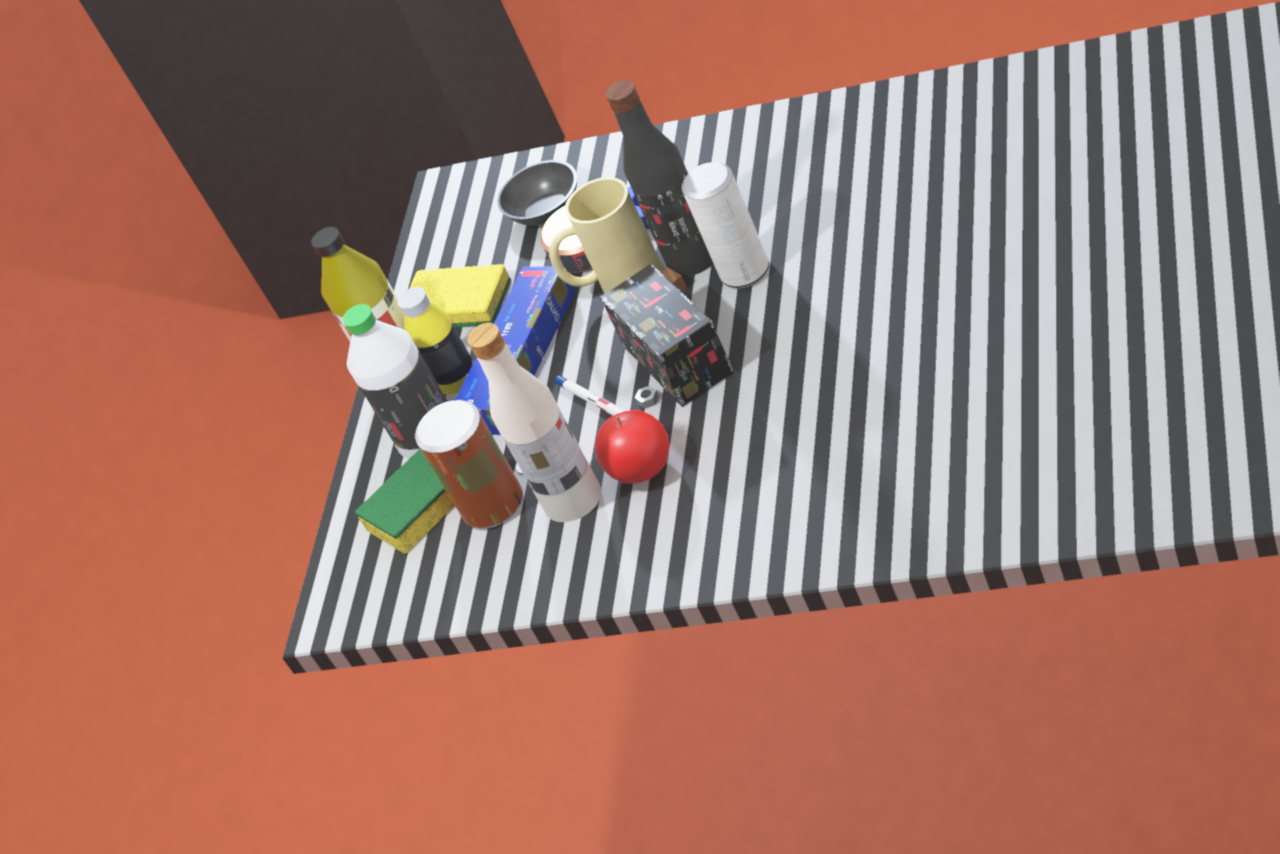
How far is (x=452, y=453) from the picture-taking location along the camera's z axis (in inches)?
84.08

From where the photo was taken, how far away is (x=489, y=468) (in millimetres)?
2167

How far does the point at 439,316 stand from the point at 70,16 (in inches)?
119.71

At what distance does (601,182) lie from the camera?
2.35m

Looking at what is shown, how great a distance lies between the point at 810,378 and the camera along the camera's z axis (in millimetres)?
2205

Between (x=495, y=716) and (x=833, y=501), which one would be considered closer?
(x=833, y=501)

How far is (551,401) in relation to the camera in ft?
6.90

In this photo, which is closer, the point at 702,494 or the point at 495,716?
the point at 702,494

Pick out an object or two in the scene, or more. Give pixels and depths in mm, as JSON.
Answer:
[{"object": "bottle", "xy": [658, 183], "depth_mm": 2282}]

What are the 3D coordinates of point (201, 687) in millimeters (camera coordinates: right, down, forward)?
(-670, 398, 3448)

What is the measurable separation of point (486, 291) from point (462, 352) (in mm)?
106

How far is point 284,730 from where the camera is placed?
10.917 feet

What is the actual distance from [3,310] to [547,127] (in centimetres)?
114.8

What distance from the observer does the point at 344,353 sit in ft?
12.76

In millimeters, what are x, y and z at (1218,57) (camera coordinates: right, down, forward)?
(595, -380, 2322)

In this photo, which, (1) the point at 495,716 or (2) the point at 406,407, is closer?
(2) the point at 406,407

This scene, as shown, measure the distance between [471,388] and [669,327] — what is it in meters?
0.23

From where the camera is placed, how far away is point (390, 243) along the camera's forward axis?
3.84 metres
